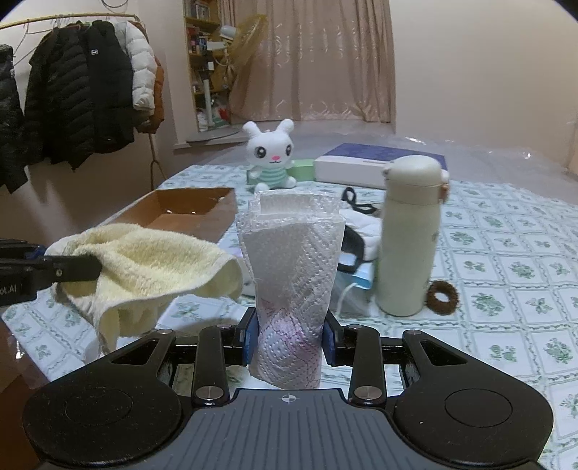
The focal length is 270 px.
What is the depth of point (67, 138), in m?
0.765
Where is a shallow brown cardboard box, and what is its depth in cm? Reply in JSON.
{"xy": [185, 216], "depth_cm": 57.9}
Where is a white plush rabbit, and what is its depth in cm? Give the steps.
Position in the image: (270, 150)
Edge pixels: (246, 157), (292, 152)
Span in pixels = sqrt((292 - 246)**2 + (157 - 152)**2) = 46 px
Real span ~ 11.3 cm
Distance = focal length * real span / span in pixels = 270 * 11.3 / 46 = 66.3 cm
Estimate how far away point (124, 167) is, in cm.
144.4
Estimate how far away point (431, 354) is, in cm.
7.3
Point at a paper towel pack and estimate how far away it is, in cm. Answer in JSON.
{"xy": [289, 232], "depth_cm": 11.3}
